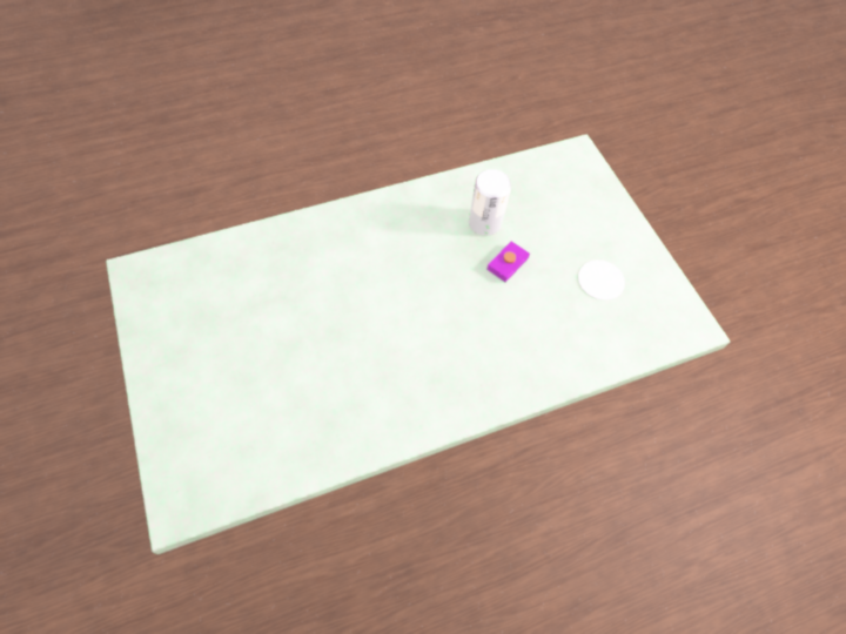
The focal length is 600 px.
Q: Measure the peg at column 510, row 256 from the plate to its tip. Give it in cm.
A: 0.7 cm
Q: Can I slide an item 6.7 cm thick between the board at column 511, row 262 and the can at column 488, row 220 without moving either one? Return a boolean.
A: false
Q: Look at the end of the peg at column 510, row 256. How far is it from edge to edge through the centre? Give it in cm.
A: 2.3 cm
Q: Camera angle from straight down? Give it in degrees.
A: 29°
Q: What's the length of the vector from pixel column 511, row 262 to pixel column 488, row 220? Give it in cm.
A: 9.2 cm
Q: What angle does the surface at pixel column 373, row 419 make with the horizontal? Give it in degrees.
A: 0°
